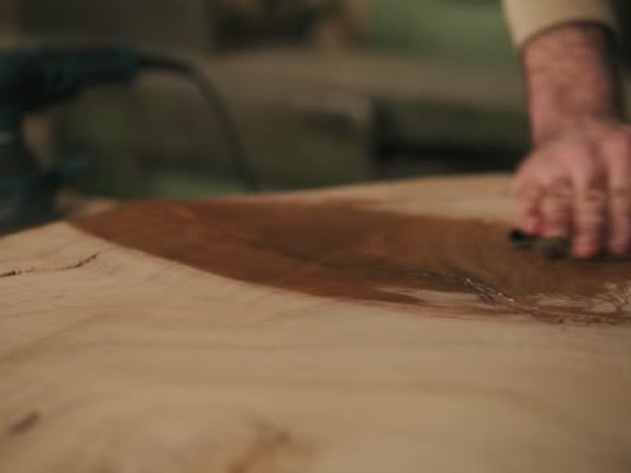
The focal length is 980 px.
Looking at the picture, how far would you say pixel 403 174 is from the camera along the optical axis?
8.42 ft

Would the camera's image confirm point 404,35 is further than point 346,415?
Yes

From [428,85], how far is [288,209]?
5.81ft

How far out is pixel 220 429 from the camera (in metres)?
0.50

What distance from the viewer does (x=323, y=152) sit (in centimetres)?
252

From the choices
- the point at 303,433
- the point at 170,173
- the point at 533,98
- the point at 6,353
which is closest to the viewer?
the point at 303,433

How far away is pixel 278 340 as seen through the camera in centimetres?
60

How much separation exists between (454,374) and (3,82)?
1048 millimetres

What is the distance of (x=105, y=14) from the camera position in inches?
134

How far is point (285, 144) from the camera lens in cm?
261

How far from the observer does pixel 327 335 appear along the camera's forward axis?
0.61 metres

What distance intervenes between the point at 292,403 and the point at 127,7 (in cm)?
301

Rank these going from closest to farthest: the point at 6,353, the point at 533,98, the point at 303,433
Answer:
the point at 303,433, the point at 6,353, the point at 533,98

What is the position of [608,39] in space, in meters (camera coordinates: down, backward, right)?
(-0.23, -1.14, 0.34)

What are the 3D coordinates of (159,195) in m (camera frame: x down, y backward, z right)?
(-0.12, -3.01, -0.48)

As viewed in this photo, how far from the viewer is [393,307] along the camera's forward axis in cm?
67

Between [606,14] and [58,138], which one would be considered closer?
[606,14]

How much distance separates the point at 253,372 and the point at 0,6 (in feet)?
11.4

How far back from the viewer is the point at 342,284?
0.73m

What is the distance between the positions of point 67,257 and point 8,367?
0.68 ft

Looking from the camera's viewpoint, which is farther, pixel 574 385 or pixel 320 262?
pixel 320 262

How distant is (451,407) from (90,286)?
0.31 m

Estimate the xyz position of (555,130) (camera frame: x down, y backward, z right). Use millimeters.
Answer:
(-109, -996, 247)
